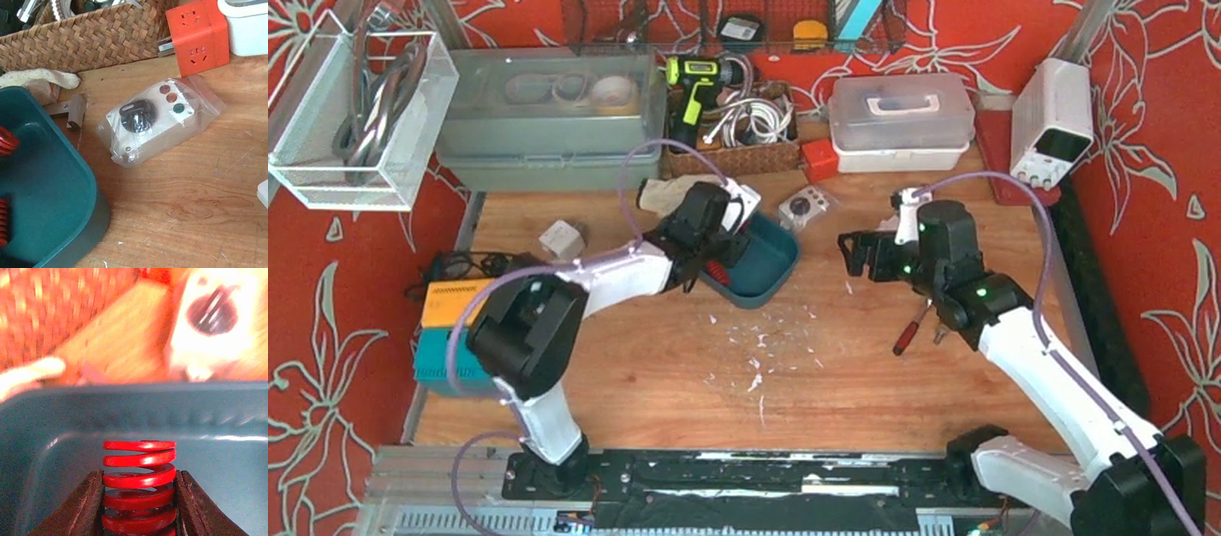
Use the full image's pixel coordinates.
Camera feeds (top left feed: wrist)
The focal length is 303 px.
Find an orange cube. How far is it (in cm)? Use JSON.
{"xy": [197, 33], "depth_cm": 32.2}
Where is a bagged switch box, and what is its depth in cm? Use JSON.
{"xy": [152, 118], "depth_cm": 31.0}
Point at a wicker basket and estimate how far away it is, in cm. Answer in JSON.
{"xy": [85, 37], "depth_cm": 37.9}
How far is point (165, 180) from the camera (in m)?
0.32
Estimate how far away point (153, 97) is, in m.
0.32
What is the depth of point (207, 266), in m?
0.27
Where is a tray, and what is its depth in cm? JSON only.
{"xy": [66, 201], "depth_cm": 34.8}
